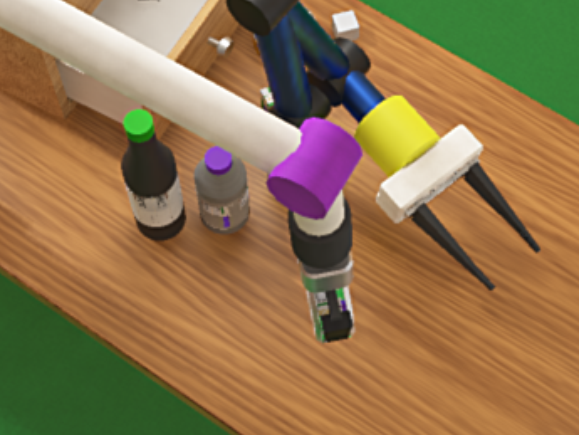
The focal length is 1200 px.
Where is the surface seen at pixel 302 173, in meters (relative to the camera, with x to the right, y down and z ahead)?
(0.010, -0.032, 0.874)

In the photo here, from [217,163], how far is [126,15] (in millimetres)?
334

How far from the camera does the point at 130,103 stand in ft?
4.693

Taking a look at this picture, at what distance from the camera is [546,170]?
4.847 ft

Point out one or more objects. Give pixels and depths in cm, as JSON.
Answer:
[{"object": "bottle", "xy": [222, 192], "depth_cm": 135.4}]

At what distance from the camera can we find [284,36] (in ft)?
3.894

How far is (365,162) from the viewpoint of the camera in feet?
4.872

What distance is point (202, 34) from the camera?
4.761 feet

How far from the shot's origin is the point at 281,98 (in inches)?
50.01

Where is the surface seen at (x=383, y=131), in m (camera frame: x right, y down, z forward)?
(0.102, -0.093, 1.301)

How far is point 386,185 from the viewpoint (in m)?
1.287

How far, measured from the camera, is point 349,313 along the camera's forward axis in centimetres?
102.0
